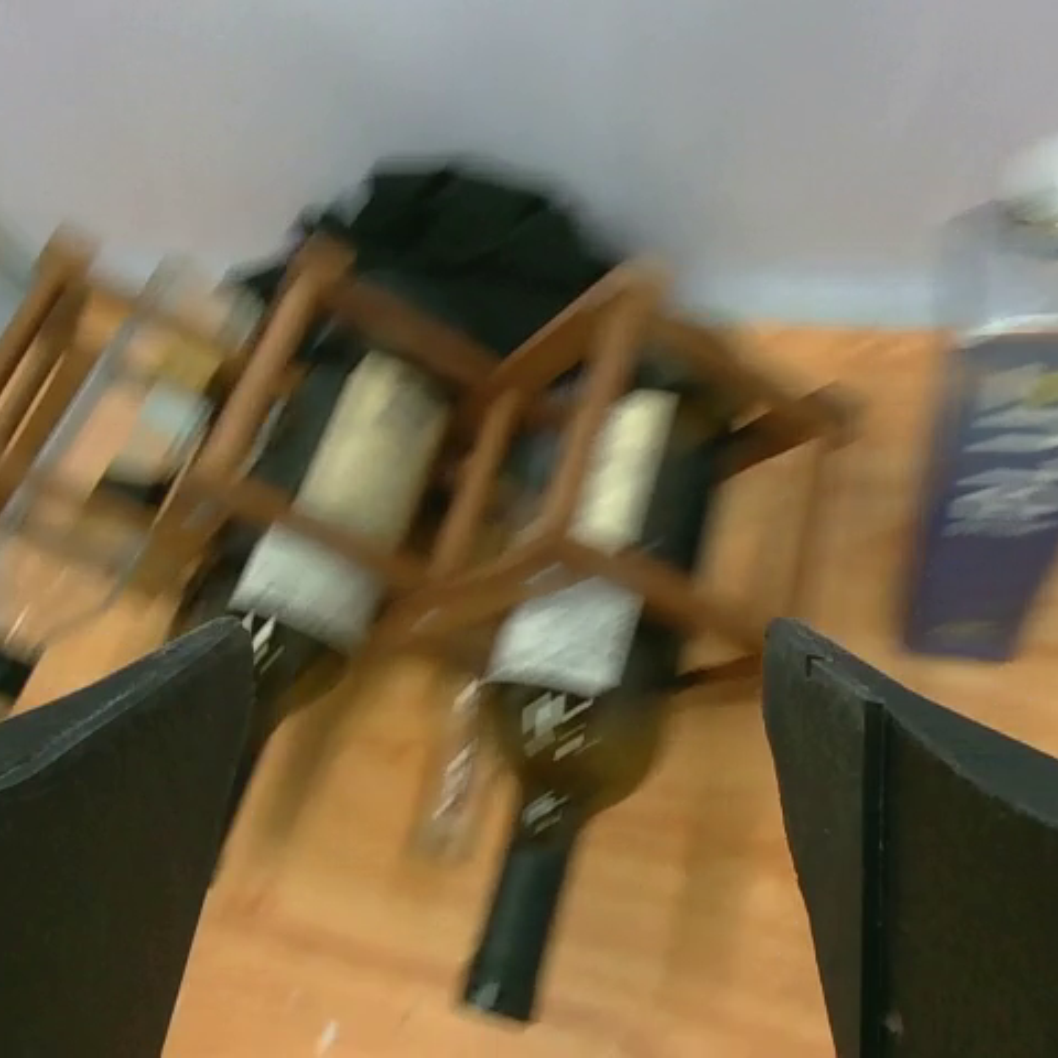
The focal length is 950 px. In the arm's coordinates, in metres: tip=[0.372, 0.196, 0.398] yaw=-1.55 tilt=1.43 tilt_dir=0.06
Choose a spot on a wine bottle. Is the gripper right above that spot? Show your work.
Wine bottle: at (587, 660)
Where the gripper would land: (722, 960)
Offset right in the image ~ -0.024 m
Offset up in the image ~ 0.079 m
Image right, in the arm's axes = (cos(yaw), sin(yaw)) = (cos(-1.55), sin(-1.55)) = (0.021, -1.000)
Image up, in the arm's axes = (-sin(yaw), cos(yaw)) = (1.000, 0.021)
Move = offset right * image right + offset up * image up = -0.024 * (0.021, -1.000) + 0.079 * (1.000, 0.021) = (0.078, 0.026) m
Goal = tip + move = (0.372, 0.196) + (0.078, 0.026) = (0.450, 0.222) m
Length of the move = sqrt(0.078**2 + 0.026**2) = 0.082 m
Lined up (within 0.02 m)? 0.082 >= 0.02, so no
